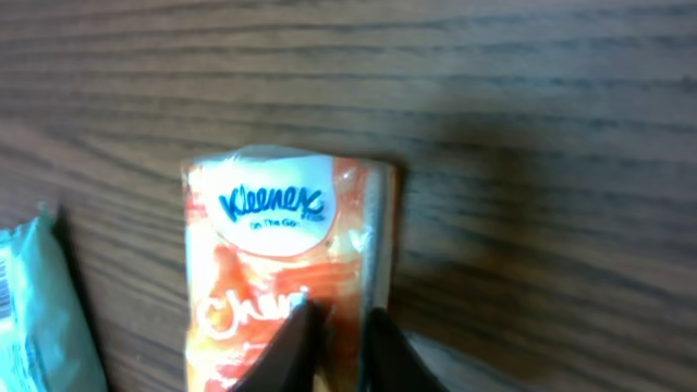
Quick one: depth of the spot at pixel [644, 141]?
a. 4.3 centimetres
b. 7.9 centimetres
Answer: b
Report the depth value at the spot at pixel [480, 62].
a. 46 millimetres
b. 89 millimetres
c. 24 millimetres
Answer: b
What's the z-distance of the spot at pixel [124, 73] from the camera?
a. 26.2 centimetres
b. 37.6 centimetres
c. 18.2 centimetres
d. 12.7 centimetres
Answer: d
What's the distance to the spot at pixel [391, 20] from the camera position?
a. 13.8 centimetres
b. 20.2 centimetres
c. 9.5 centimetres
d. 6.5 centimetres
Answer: c
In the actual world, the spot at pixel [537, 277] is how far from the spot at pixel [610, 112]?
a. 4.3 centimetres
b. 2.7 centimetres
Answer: a
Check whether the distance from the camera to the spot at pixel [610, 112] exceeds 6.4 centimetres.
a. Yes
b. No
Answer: a
